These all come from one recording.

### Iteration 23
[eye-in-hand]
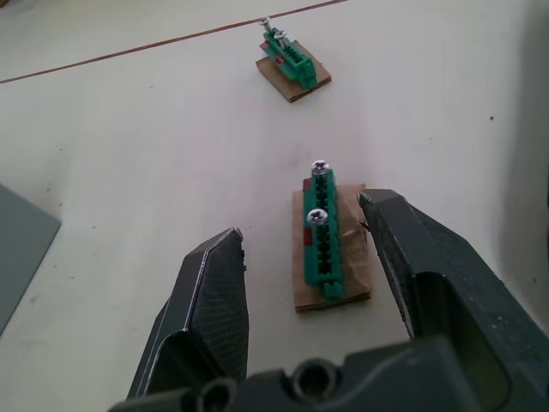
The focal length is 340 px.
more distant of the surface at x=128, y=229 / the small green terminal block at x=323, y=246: the surface at x=128, y=229

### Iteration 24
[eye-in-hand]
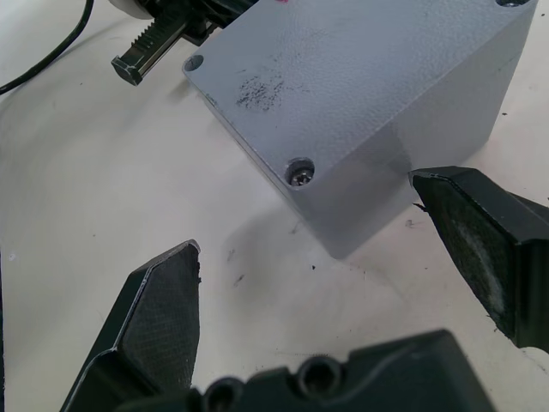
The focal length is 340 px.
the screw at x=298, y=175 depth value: 0.079 meters
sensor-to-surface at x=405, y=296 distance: 0.115 meters
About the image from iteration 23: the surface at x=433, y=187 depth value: 0.124 meters
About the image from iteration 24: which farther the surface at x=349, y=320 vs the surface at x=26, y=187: the surface at x=26, y=187
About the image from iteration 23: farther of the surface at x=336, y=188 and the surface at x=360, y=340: the surface at x=336, y=188
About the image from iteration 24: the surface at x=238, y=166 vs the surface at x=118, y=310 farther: the surface at x=238, y=166
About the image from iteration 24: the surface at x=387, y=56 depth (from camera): 0.087 meters
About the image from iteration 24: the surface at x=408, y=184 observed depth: 0.107 meters
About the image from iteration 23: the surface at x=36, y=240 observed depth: 0.147 meters
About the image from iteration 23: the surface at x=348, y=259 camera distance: 0.108 meters
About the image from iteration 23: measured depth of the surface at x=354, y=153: 0.138 meters
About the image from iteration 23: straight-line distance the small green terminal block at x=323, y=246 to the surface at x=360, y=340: 0.029 meters
